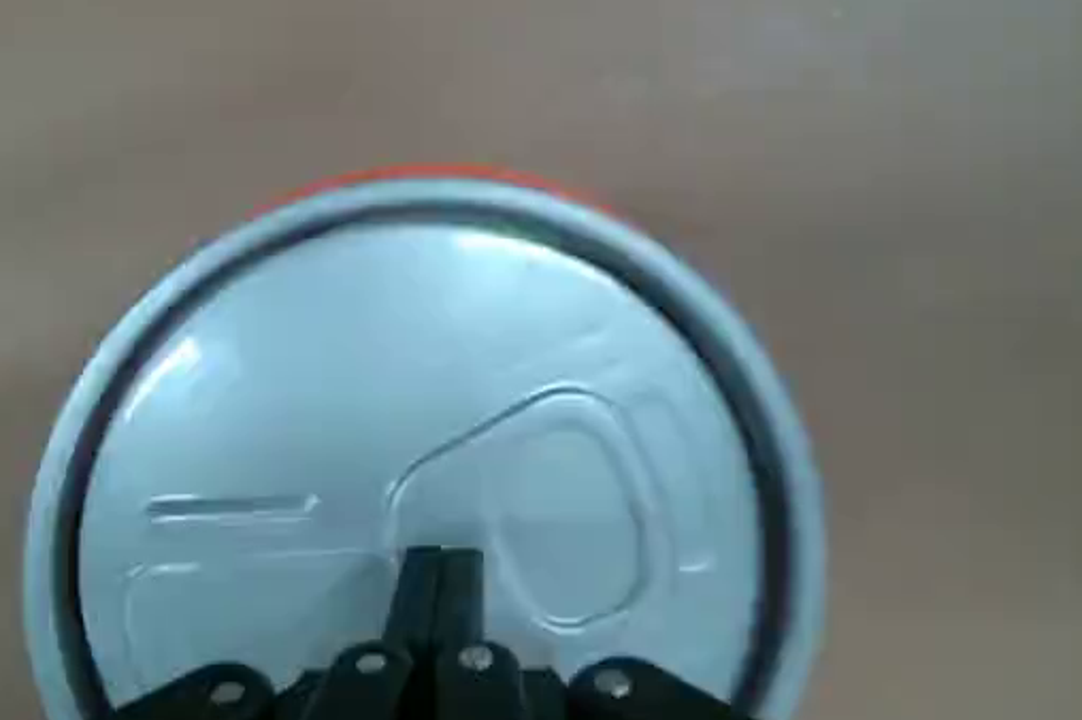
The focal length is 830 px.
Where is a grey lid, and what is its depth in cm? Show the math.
Location: (403, 363)
Edge pixels: (48, 454), (804, 447)
Apparent size = √((804 - 48)² + (454 - 447)²) = 756 px
Actual size ≈ 15.3 cm
Depth = focal length × actual size / apparent size = 830 × 15.3 / 756 = 16.8 cm
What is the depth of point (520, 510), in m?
0.164
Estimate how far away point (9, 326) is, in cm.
36.5
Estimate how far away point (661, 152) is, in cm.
37.8
